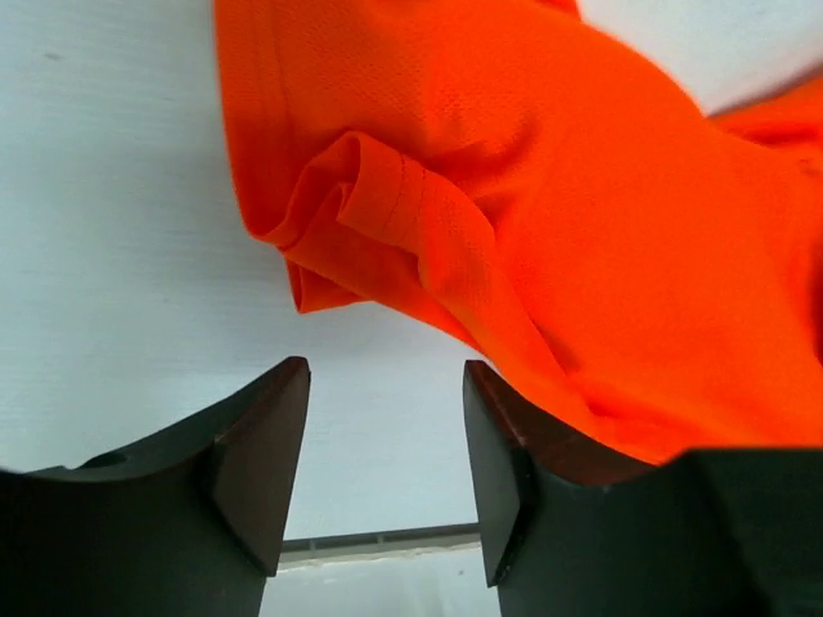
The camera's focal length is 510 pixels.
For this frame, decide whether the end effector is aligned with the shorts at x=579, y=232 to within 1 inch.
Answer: Nope.
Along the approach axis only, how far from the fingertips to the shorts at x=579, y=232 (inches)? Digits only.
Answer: 2.5
